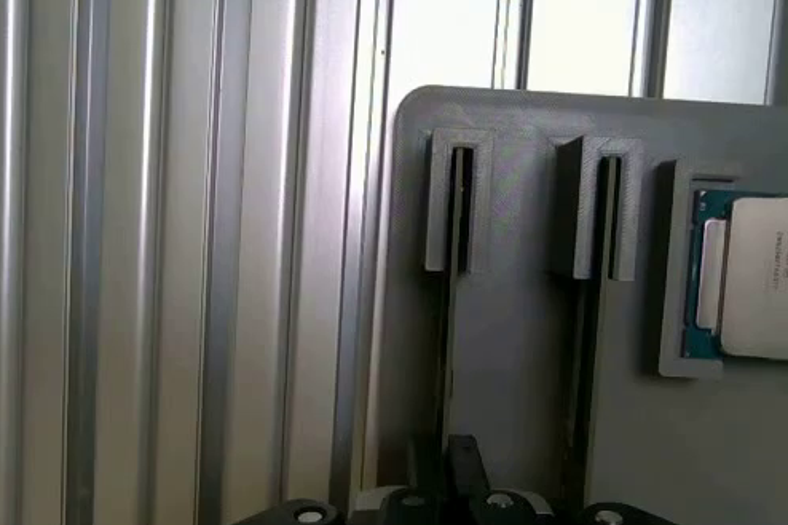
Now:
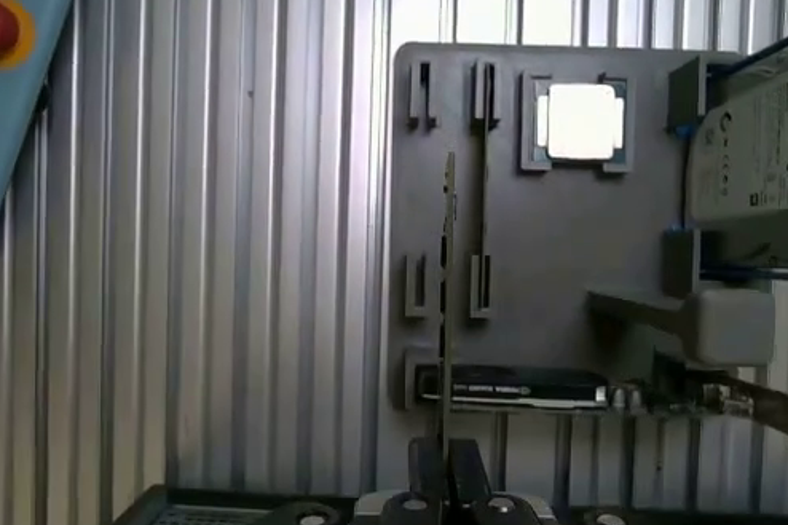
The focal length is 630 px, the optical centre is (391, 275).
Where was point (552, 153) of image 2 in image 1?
[728, 347]
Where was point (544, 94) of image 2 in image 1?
[719, 217]
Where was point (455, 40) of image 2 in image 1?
[525, 77]
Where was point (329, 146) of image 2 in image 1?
[253, 288]
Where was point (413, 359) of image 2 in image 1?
out of view
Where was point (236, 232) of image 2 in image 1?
[64, 452]
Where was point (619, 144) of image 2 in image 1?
out of view
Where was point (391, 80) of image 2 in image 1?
[387, 157]
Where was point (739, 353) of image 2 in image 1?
out of view
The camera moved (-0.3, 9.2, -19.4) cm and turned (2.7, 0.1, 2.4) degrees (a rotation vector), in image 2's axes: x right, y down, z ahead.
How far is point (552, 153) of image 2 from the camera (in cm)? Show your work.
Match in image 1: (728, 347)
Lens distortion: small
With the camera's turn undone = (728, 347) rotated by (-2.7, -0.1, -2.4) degrees = (732, 363)
Disparity in y = 363 - 153 = 210 px
Pixels from centre = 363 - 275 = 88 px
Depth = (focal length × move down - pixels from centre × move ahead) / disparity = (630 × 9.2 - 88 × (-19.4)) / 210 = (5796 - (-1707.2)) / 210 = 7503.2 / 210 = 35.7 cm
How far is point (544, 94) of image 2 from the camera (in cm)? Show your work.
Match in image 1: (719, 217)
Lens distortion: small
With the camera's turn undone = (719, 217) rotated by (-2.7, -0.1, -2.4) degrees = (714, 233)
Disparity in x = 714 - 544 = 170 px
Pixels from centre = 714 - 391 = 323 px
Depth = (focal length × move right - pixels from centre × move ahead) / disparity = (630 × (-0.3) - 323 × (-19.4)) / 170 = (-189 - (-6266.2)) / 170 = 6077.2 / 170 = 35.7 cm
